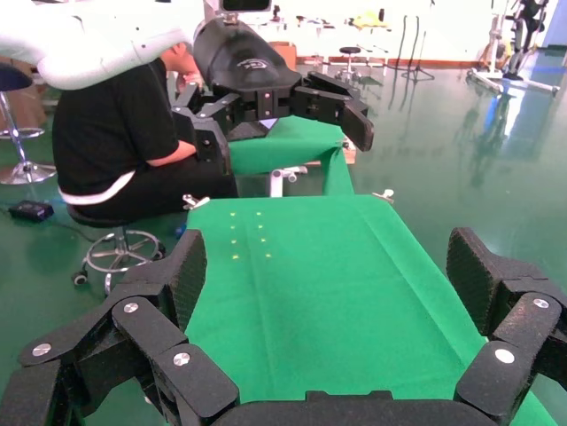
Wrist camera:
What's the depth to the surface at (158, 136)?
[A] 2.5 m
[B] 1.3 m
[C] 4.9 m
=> B
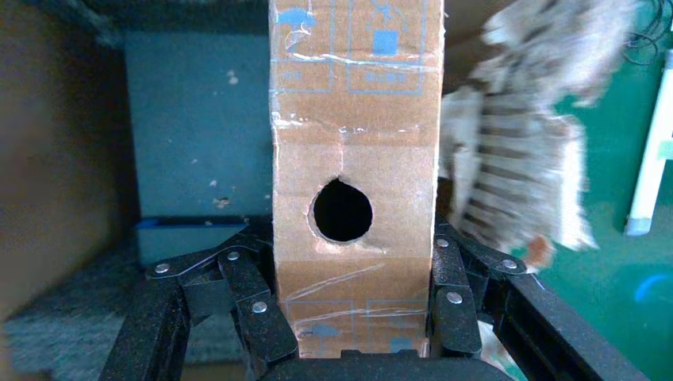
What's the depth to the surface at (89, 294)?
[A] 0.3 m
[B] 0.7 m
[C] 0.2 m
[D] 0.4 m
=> A
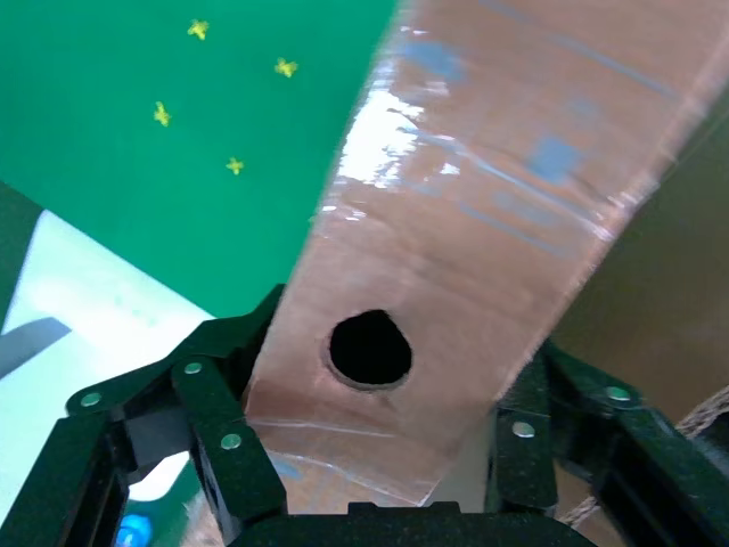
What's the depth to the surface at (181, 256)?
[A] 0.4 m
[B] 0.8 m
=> A
